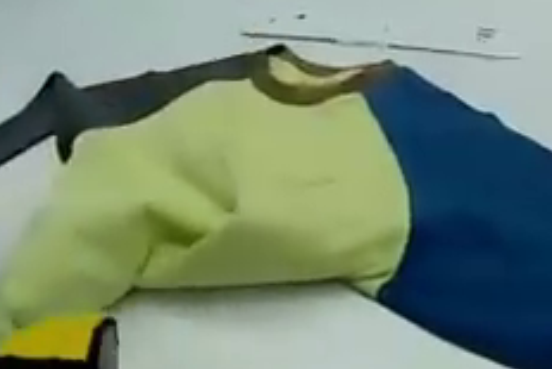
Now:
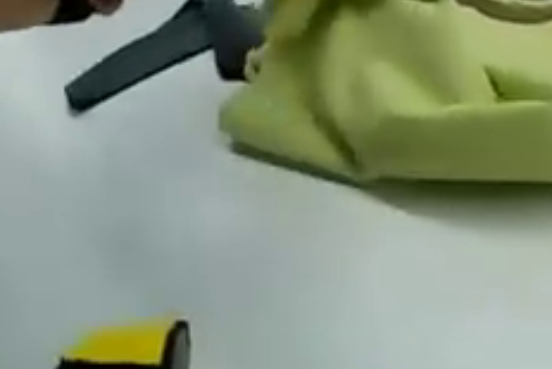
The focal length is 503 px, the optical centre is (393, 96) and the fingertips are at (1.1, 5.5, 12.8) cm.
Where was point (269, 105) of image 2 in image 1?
[62, 208]
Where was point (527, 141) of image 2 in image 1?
[251, 243]
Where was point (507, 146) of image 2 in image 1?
[234, 249]
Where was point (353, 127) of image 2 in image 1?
[108, 238]
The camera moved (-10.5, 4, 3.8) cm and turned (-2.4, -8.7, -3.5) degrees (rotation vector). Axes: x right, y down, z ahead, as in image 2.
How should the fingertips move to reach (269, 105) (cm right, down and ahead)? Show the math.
Match in image 1: (62, 208)
Lens distortion: too large to triangulate
Estimated depth ≈ 29.0 cm
Right of the camera ≈ -7.4 cm
Down from the camera ≈ 0.5 cm
Offset = (right, down, depth) - fingertips = (-7.4, 0.5, 29.0) - (1.1, 5.5, 12.8) = (-8.5, -5.0, 16.2) cm
Between the fingers? no
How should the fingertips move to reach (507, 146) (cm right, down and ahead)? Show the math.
Match in image 1: (234, 249)
Lens distortion: too large to triangulate
Estimated depth ≈ 21.1 cm
Right of the camera ≈ 4.9 cm
Down from the camera ≈ 2.2 cm
Offset = (right, down, depth) - fingertips = (4.9, 2.2, 21.1) - (1.1, 5.5, 12.8) = (3.8, -3.3, 8.3) cm
Between the fingers? no
